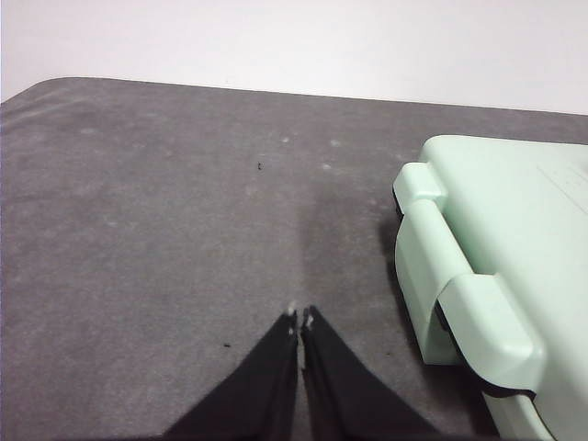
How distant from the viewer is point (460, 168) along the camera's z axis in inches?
11.21

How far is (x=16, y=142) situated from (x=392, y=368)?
44.7cm

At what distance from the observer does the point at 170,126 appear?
1.726ft

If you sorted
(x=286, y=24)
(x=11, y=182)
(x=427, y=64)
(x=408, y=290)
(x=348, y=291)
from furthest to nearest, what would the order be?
(x=427, y=64) > (x=286, y=24) > (x=11, y=182) > (x=348, y=291) > (x=408, y=290)

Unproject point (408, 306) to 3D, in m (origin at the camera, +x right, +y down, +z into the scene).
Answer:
(0.070, 0.056, 0.271)

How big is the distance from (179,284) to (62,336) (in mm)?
76

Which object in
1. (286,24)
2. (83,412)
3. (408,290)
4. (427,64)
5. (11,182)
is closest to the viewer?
(83,412)

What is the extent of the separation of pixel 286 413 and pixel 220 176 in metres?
0.351

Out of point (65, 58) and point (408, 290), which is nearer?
point (408, 290)

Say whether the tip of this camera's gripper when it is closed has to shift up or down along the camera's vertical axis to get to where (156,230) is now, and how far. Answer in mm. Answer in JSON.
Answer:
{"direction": "up", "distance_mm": 22}

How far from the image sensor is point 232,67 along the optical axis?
2.164 ft

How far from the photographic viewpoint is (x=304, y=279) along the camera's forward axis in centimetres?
30.7

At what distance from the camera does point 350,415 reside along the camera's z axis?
70 millimetres

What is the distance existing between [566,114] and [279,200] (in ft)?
1.923

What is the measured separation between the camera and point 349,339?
26.4cm

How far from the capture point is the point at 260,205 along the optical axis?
0.387 m

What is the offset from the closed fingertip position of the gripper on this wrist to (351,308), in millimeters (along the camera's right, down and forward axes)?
(34, 31, 164)

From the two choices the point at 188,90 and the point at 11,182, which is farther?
the point at 188,90

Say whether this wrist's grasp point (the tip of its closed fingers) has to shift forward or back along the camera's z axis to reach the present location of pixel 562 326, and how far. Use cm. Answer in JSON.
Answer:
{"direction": "forward", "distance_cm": 4.7}

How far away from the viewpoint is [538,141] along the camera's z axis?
0.589 metres

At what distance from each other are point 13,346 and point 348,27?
587 mm

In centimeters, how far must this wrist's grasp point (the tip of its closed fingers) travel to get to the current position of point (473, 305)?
10.4

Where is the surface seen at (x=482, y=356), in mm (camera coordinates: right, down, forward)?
(77, 57, 178)

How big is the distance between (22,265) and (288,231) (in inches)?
7.70

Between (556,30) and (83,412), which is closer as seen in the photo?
(83,412)

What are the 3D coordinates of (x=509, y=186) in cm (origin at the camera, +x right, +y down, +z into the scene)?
(13.3, -2.2, 26.7)

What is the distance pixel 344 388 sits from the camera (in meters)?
0.078
